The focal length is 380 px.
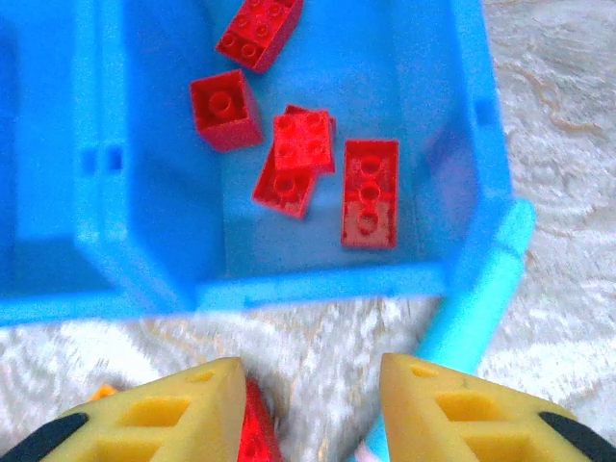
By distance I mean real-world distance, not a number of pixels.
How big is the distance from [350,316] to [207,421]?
0.182 m

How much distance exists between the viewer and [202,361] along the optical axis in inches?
9.68

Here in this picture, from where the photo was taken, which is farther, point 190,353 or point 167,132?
point 190,353

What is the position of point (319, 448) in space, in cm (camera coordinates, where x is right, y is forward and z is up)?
(0.6, 23.2, -13.5)

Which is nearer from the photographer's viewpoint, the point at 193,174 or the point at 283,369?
the point at 193,174

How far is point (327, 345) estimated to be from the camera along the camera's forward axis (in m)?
0.239

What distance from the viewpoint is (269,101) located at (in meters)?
0.258

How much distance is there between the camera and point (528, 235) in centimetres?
22.2

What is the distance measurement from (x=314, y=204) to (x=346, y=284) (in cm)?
7.7

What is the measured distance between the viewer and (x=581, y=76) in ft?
0.794

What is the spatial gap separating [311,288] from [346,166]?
0.082 m

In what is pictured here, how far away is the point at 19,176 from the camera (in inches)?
10.61

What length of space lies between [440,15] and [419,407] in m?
0.157

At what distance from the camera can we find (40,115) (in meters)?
0.273

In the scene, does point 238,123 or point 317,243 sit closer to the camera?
point 238,123

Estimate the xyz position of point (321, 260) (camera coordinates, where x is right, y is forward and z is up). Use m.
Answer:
(0.008, 0.242, -0.019)

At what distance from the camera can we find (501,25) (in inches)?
9.89

